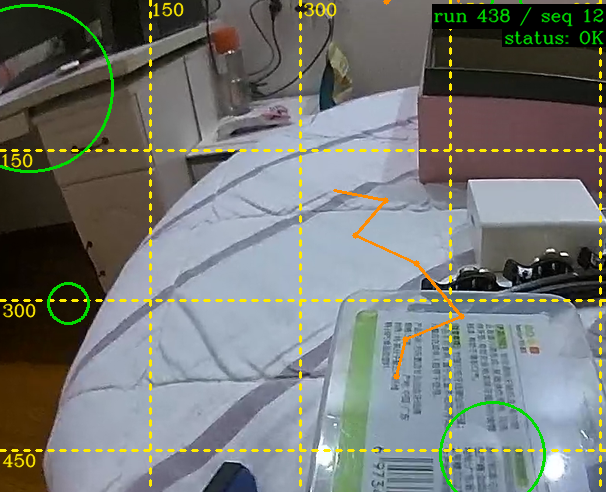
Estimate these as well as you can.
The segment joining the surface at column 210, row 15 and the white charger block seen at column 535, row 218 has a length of 142.4 centimeters.
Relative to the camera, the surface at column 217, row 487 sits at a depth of 9.0 centimeters.
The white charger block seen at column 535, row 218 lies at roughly 14.6 centimeters from the camera.
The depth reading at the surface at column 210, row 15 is 132.8 centimeters.
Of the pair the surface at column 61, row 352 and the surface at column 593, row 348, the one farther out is the surface at column 61, row 352.
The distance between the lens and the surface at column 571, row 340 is 9.3 centimeters.
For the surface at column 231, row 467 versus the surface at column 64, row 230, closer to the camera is the surface at column 231, row 467.
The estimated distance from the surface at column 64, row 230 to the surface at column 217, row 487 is 227.0 centimeters.
